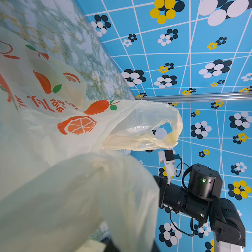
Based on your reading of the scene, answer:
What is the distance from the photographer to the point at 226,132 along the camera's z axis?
0.79m

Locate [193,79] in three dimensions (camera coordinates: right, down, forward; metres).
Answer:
(0.368, -0.238, 0.748)

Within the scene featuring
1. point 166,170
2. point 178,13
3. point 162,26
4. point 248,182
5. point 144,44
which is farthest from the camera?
point 248,182

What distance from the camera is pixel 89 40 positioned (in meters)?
0.50

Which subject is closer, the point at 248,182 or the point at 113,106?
the point at 113,106

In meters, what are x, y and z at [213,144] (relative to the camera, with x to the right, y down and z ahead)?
(0.500, 0.099, 0.793)

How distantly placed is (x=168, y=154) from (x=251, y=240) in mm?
624

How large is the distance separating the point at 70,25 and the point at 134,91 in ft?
1.92

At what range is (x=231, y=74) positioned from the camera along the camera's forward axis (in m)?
0.67

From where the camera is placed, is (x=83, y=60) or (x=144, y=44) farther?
(x=144, y=44)

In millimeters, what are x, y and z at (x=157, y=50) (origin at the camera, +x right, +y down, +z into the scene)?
(142, -315, 607)

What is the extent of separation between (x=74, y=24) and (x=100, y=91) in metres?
0.23

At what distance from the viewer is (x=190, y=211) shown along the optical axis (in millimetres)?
365

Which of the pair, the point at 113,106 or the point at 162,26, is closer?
the point at 113,106

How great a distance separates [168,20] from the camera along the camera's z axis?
479 mm

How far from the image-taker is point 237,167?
72.6 centimetres

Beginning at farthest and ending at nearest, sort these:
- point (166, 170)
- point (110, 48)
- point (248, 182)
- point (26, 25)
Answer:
1. point (248, 182)
2. point (110, 48)
3. point (166, 170)
4. point (26, 25)

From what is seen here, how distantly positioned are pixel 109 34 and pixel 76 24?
6.47 inches

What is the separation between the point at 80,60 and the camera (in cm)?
45.9

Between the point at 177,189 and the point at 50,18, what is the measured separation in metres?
0.54

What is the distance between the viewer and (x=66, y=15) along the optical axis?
0.40 metres

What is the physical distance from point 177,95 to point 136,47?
1.457 feet

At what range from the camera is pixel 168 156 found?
0.42 metres
